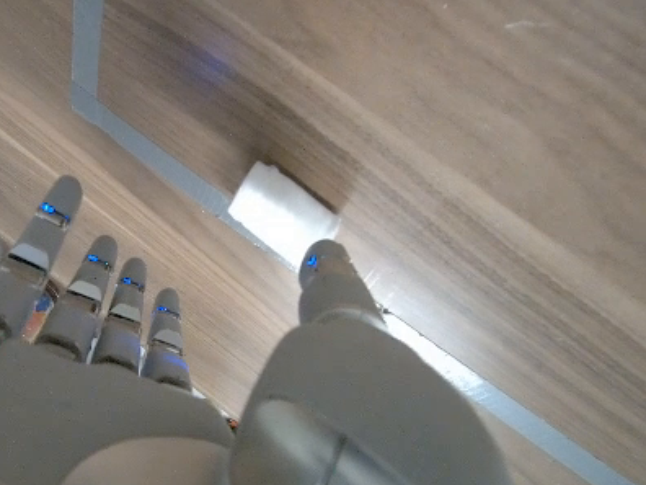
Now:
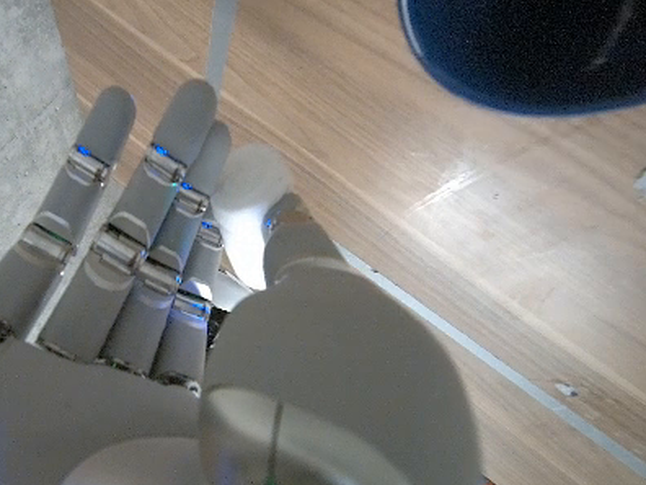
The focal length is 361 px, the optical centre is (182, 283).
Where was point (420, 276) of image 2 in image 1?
[481, 317]
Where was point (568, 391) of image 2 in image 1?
out of view
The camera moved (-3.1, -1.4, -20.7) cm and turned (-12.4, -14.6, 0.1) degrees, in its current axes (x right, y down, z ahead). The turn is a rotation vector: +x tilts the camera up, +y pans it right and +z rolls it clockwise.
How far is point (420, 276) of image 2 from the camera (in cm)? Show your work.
In image 1: (481, 317)
Lens distortion: small
Corrected for the turn = (481, 317) rotated by (12.4, 14.6, -0.1) degrees = (685, 236)
Parallax in x = 685 - 420 = 265 px
Pixels from centre = 685 - 182 = 503 px
Depth = (focal length × move right - pixels from centre × move ahead) / parallax = (361 × (-3.1) - 503 × (-20.7)) / 265 = (-1119.1 - (-10412.1)) / 265 = 9293 / 265 = 35.1 cm
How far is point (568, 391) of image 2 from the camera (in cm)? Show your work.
In image 1: out of view, so can't triangulate
Estimated depth ≈ 33.5 cm
